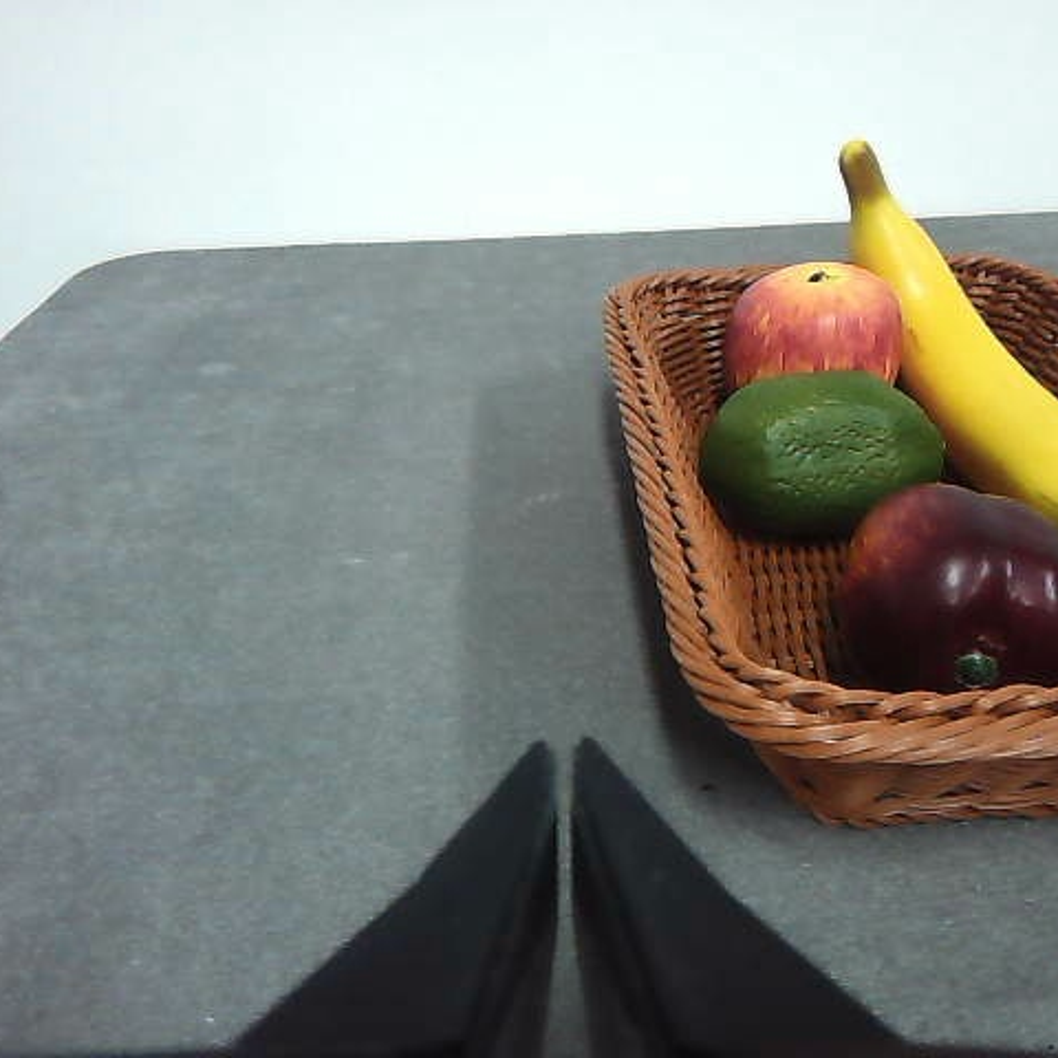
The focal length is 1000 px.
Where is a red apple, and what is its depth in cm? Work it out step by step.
Position in the image: (816, 314)
Opposite edges: (729, 327), (900, 320)
Apparent span = sqrt((900 - 729)**2 + (327 - 320)**2) = 171 px
Physical span ~ 6.4 cm
Depth = focal length * physical span / apparent span = 1000 * 6.4 / 171 = 37.4 cm
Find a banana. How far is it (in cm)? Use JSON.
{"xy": [1021, 446], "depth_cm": 33.7}
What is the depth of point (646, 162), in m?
0.68
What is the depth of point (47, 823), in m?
0.27
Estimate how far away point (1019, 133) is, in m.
0.69
